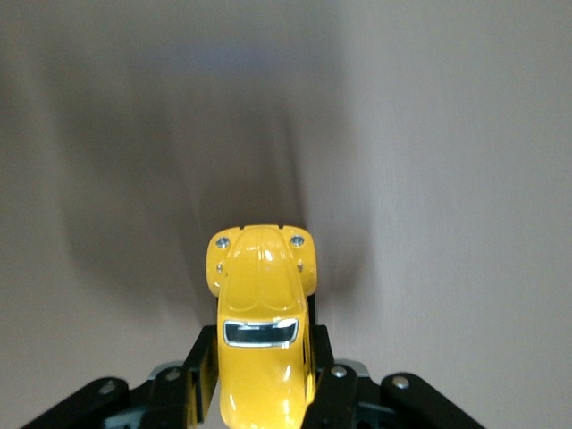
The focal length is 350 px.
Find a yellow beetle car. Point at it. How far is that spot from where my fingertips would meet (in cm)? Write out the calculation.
Where the fingertips would meet: pixel (265, 341), depth ≈ 16.4 cm
Yellow beetle car: pixel (261, 265), depth ≈ 13.4 cm
Ahead = object depth - fingertip depth = 13.4 - 16.4 = -3.0 cm
Right of the fingertips ≈ 0.1 cm
Down from the fingertips ≈ -4.0 cm
Total distance = √(ahead² + right² + down²) = √((-3.0)² + 0.1² + (-4.0)²) = 5.0 cm
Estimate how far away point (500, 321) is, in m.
0.16
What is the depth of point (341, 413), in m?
0.09
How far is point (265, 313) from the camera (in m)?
0.13
